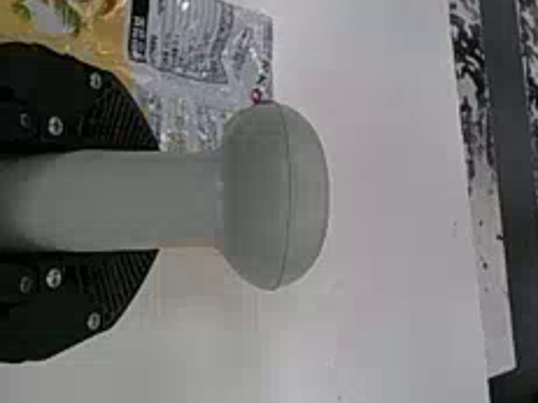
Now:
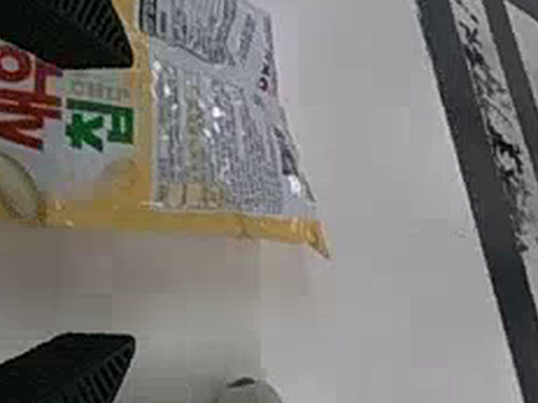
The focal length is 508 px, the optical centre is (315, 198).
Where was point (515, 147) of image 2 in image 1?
out of view
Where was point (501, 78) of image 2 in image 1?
out of view
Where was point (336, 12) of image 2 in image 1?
out of view
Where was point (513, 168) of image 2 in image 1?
out of view
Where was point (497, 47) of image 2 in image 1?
out of view
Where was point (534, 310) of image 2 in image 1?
out of view
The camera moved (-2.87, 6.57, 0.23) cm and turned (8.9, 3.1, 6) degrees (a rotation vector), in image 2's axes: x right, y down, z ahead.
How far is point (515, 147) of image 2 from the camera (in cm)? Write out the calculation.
In image 1: out of view, so can't triangulate
Depth by eye ≈ 256.8 cm
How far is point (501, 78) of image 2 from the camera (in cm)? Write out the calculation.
In image 1: out of view, so can't triangulate
Depth by eye ≈ 273.3 cm
